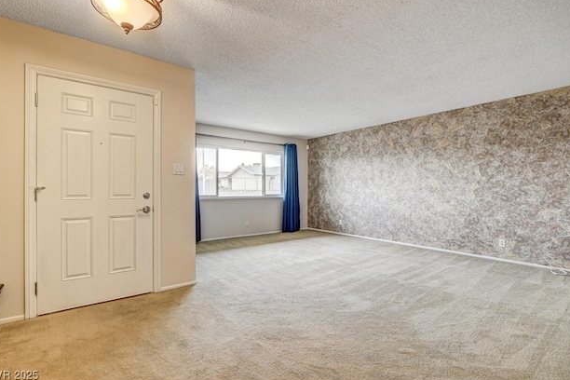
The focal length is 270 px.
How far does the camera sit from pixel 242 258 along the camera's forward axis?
164 inches

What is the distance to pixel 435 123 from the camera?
4703 mm

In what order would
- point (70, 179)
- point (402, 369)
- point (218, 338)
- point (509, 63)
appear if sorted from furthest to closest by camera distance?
point (509, 63), point (70, 179), point (218, 338), point (402, 369)

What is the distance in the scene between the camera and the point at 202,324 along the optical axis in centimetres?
214

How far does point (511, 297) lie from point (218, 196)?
16.0 feet

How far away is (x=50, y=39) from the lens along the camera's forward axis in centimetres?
226

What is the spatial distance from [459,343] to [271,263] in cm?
246

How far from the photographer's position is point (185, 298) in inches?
103

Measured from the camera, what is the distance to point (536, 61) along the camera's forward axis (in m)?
2.74

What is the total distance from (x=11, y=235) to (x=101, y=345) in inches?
46.7

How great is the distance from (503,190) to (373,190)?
7.10 ft

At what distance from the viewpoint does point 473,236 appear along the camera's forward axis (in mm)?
4288

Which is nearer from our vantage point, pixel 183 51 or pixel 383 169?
pixel 183 51

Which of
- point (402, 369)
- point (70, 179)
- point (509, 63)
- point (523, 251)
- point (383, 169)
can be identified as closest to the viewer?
point (402, 369)

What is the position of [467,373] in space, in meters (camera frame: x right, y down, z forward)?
(1.07, 1.08, 1.59)

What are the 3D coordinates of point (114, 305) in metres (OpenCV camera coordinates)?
(-1.56, 1.05, 2.46)

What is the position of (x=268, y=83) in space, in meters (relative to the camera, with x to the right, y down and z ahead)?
(-0.21, -1.34, 3.35)

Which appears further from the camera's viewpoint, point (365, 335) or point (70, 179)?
point (70, 179)

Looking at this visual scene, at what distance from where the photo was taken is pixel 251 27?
7.19 feet

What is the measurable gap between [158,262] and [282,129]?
400 centimetres

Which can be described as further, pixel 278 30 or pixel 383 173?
pixel 383 173

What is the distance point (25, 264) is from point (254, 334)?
1933mm

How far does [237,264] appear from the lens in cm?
385
